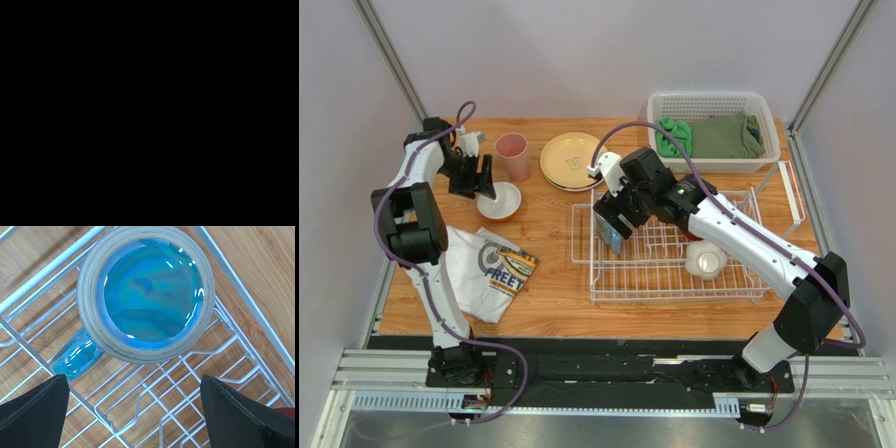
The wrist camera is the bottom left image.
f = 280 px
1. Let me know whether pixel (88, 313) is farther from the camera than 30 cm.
no
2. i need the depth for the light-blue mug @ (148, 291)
16.4 cm
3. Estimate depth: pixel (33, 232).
28.8 cm
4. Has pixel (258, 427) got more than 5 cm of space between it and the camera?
yes
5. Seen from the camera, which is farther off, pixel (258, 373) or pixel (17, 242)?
pixel (258, 373)
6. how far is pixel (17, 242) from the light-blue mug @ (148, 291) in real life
19.7 cm
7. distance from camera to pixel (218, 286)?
33.7 cm
